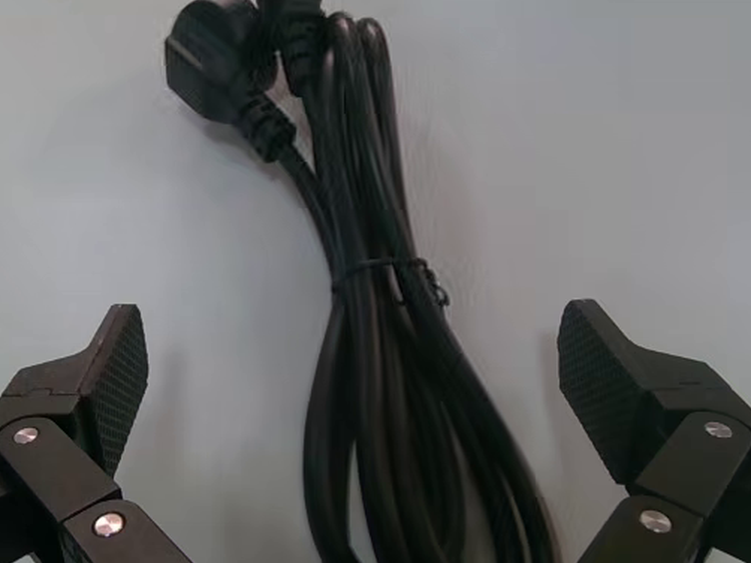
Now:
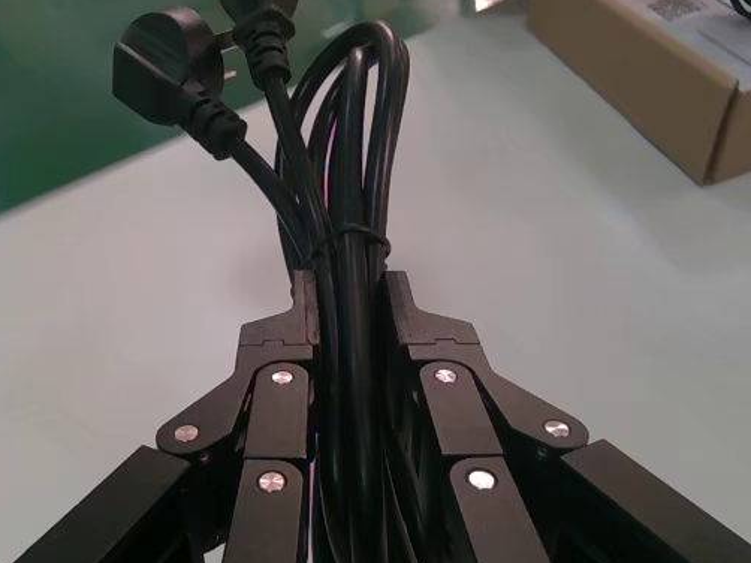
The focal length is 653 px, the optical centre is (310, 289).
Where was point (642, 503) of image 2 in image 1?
on the gripper
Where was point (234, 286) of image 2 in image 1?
out of view
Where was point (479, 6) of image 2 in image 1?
out of view
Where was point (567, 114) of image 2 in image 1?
out of view
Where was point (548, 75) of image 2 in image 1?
out of view
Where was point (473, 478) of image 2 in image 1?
on the gripper
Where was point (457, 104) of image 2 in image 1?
out of view
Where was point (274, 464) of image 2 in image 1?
on the gripper
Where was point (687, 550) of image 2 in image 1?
on the gripper
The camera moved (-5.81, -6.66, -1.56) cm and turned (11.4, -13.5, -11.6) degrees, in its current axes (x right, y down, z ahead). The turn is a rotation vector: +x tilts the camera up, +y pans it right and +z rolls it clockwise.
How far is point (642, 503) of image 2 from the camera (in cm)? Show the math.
Same point in image 1: it moves with the camera, so can't triangulate
Depth ≈ 8.9 cm
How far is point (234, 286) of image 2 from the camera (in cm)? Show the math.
Same point in image 1: out of view, so can't triangulate
Depth ≈ 35.5 cm
